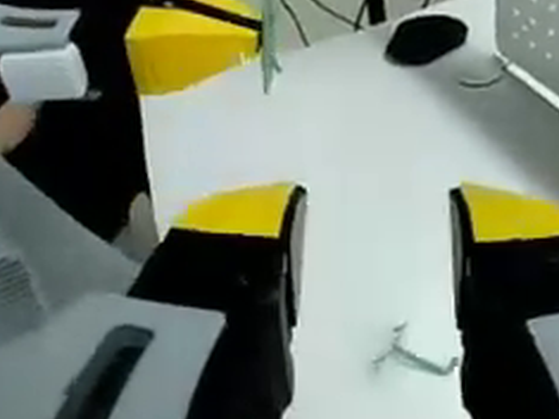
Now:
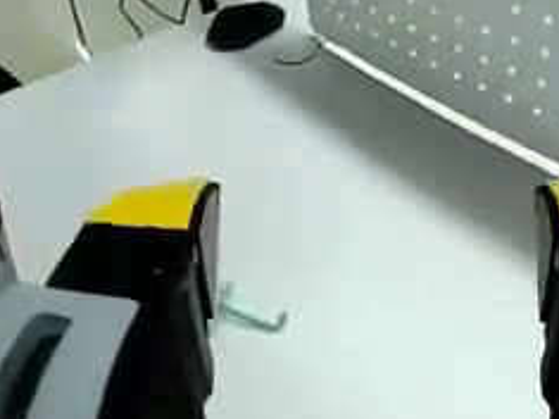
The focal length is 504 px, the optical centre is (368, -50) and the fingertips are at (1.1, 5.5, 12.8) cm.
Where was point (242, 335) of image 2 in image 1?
[411, 377]
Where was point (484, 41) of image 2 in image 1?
out of view
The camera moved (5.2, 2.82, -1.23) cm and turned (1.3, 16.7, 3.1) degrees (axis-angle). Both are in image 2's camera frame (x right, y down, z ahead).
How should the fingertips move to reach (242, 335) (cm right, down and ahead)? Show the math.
Same point in image 1: (411, 377)
Lens distortion: too large to triangulate
Estimated depth ≈ 22.7 cm
Right of the camera ≈ -7.5 cm
Down from the camera ≈ 22.8 cm
Offset = (right, down, depth) - fingertips = (-7.5, 22.8, 22.7) - (1.1, 5.5, 12.8) = (-8.6, 17.3, 9.9) cm
Between the fingers? no
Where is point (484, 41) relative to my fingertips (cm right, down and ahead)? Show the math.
Same point in image 1: out of view, so can't triangulate
Estimated depth ≈ 36.5 cm
Right of the camera ≈ 8.6 cm
Down from the camera ≈ 6.8 cm
Offset = (right, down, depth) - fingertips = (8.6, 6.8, 36.5) - (1.1, 5.5, 12.8) = (7.5, 1.3, 23.7) cm
Between the fingers? no
